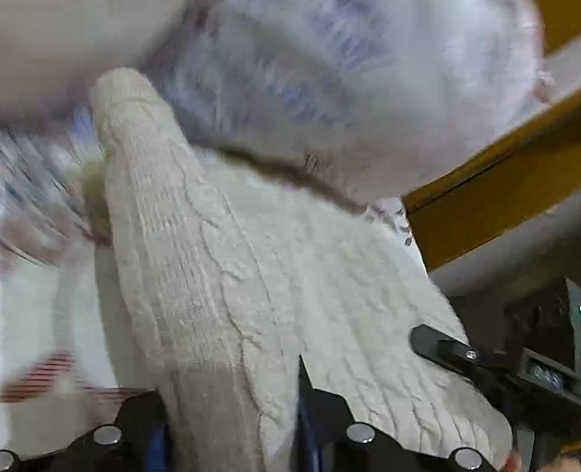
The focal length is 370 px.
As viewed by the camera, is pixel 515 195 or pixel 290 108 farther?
pixel 515 195

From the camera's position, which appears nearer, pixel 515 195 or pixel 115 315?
pixel 115 315

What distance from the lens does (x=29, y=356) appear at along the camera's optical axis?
0.375 ft

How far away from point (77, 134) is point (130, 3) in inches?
3.38

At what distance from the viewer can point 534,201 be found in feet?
4.792

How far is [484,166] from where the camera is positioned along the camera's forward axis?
1573 mm

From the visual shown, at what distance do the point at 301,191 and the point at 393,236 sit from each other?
0.247 metres

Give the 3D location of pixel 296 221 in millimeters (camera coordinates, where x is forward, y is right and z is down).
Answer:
(320, 6, -13)

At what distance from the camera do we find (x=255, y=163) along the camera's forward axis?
1.087 feet

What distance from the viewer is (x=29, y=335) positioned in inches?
4.66

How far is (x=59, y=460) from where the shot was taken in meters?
0.059

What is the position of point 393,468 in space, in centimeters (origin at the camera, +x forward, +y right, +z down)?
(6.8, 2.5, 5.0)

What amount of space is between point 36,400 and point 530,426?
0.298m

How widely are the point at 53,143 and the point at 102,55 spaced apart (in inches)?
2.24

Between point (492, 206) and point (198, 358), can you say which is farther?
point (492, 206)

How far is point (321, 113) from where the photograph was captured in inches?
11.29

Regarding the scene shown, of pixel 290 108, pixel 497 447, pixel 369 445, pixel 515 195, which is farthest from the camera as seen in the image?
pixel 515 195

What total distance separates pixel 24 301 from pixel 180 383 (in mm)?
89

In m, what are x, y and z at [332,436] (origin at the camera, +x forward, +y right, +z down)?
(0.084, 0.012, 0.051)

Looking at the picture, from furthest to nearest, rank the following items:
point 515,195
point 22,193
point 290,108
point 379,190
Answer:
point 515,195 → point 379,190 → point 290,108 → point 22,193

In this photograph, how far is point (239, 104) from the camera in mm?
260

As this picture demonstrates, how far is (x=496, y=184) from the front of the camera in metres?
1.558

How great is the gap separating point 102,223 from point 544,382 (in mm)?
278
